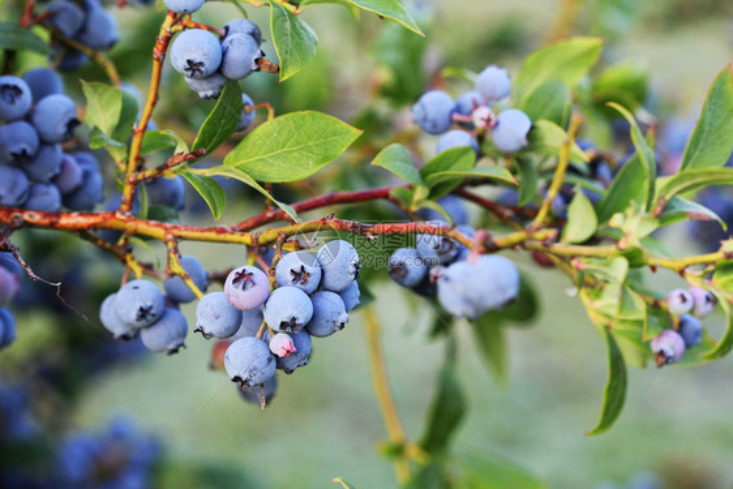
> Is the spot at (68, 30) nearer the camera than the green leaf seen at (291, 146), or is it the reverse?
green leaf seen at (291, 146)
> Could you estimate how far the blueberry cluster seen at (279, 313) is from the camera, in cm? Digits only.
32.3
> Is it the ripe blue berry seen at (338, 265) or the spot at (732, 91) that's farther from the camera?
spot at (732, 91)
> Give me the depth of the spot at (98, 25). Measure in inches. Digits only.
18.1
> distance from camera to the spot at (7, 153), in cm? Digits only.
39.6
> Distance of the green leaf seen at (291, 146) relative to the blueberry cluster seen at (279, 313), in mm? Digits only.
68
